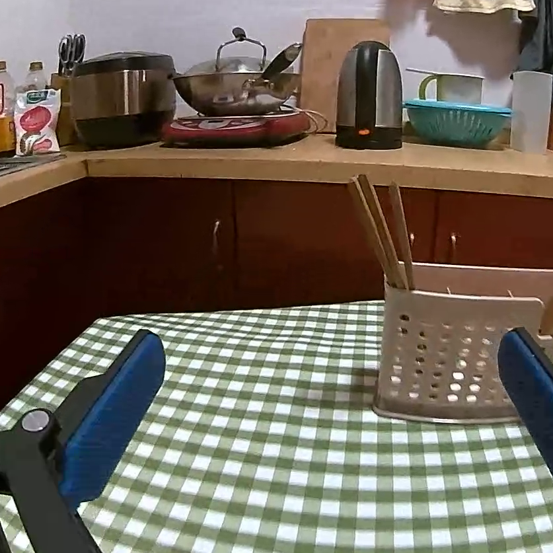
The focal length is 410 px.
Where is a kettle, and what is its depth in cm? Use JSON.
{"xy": [370, 104], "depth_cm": 79.3}
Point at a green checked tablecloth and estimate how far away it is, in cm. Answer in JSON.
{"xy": [307, 487], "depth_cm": 27.9}
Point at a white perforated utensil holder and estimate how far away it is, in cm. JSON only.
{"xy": [456, 352], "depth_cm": 32.8}
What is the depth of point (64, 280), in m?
0.699
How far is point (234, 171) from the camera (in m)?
0.697
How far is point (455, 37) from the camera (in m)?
1.093
